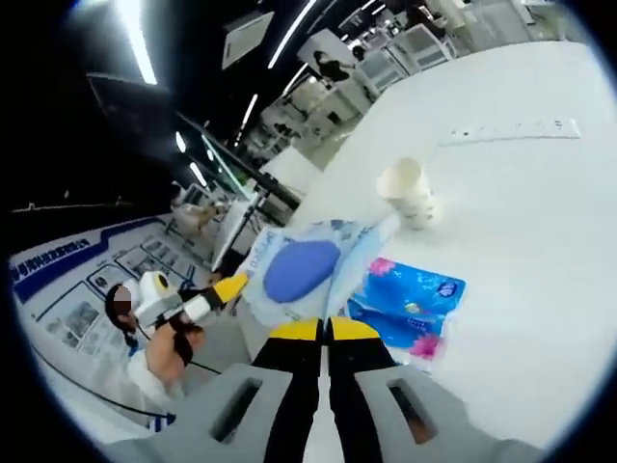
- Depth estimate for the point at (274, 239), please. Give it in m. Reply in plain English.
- Around 0.274 meters.
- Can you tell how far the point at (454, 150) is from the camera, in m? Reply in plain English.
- Somewhere near 0.287 meters.
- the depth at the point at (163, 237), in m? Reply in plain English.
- Looks like 3.826 meters.
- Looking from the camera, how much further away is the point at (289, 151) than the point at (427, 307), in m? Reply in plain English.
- Roughly 1.836 meters.
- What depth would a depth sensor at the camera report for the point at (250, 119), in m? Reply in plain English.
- Depth: 4.608 meters.
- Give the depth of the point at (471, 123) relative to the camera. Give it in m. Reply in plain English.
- Estimated at 0.277 meters.
